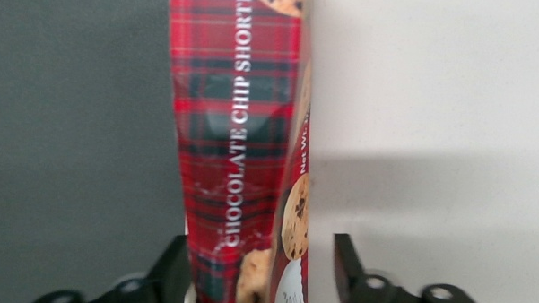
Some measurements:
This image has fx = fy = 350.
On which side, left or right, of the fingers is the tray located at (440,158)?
right
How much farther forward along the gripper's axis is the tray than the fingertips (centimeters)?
3.4 cm
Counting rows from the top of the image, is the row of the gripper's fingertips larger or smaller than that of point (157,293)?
smaller
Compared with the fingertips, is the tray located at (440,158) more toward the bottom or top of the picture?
top
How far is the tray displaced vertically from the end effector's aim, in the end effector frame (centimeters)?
up: 3.3 cm
